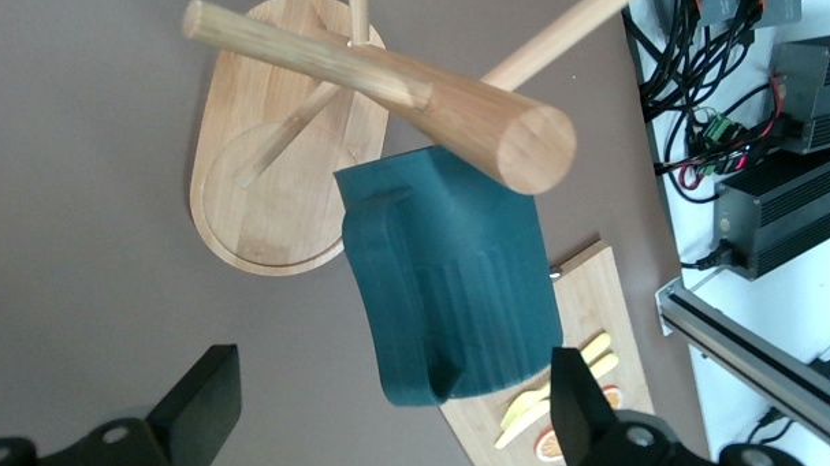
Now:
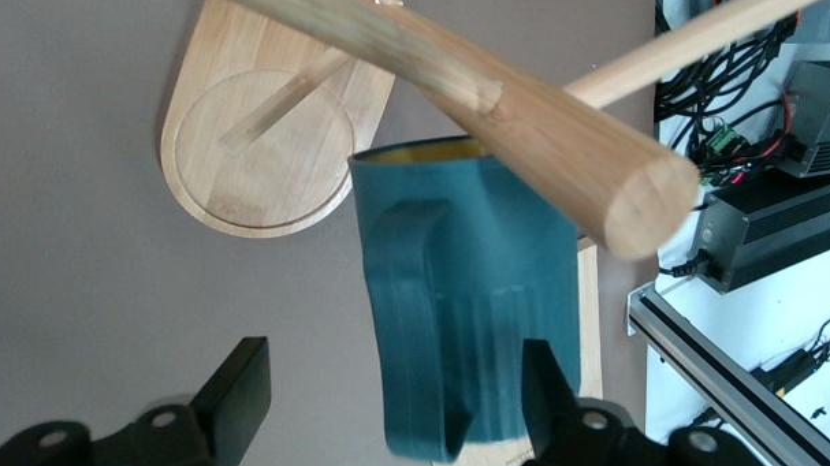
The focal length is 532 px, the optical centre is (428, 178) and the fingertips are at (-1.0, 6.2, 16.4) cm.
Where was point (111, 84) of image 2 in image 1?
[143, 153]
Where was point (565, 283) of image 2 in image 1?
[525, 248]
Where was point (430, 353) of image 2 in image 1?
[407, 308]
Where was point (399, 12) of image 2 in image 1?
[365, 49]
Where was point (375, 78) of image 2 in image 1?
[370, 116]
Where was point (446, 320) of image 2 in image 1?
[425, 289]
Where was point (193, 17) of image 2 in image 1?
[205, 86]
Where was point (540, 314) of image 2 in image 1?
[506, 276]
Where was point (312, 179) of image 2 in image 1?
[327, 215]
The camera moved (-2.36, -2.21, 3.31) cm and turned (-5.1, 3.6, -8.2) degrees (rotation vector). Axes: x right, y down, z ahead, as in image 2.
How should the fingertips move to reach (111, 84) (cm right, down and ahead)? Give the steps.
Match in image 1: (143, 153)
Lens distortion: small
Without the rotation = (143, 153) rotated by (5.1, -3.6, 8.2) degrees = (105, 59)
Parallax in y = 59 - 84 = -25 px
Pixels from centre = 59 - 178 = -119 px
Depth = (focal length * move down - pixels from centre * move ahead) / parallax = (532 * (-2.21) - (-119) * 3.31) / (-25) = (-1175.72 - (-393.89)) / (-25) = -781.83 / (-25) = 31.3 cm
Right of the camera ≈ -18.8 cm
Down from the camera ≈ -5.6 cm
From the fingertips = (right, down, depth) - fingertips = (-18.8, -5.6, 31.3) - (-1.0, 6.2, 16.4) = (-17.8, -11.8, 14.9) cm
Between the fingers? no
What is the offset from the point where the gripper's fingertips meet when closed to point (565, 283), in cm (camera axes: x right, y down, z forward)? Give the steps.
Match in image 1: (525, 248)
Lens distortion: small
Without the rotation = (525, 248) rotated by (5.1, -3.6, 8.2) degrees = (483, 210)
Parallax in x = 483 - 565 = -82 px
Pixels from centre = 483 - 428 = 55 px
Depth = (focal length * move right - pixels from centre * move ahead) / parallax = (532 * (-2.36) - 55 * 3.31) / (-82) = (-1255.52 - 182.05) / (-82) = -1437.57 / (-82) = 17.5 cm
Right of the camera = (x - centre x) * depth / focal length = (565 - 428) * 17.5 / 532 = 4.5 cm
Down from the camera = (y - centre y) * depth / focal length = (283 - 178) * 17.5 / 532 = 3.5 cm
From the fingertips = (right, down, depth) - fingertips = (4.5, 3.5, 17.5) - (-1.0, 6.2, 16.4) = (5.5, -2.7, 1.1) cm
Between the fingers? no
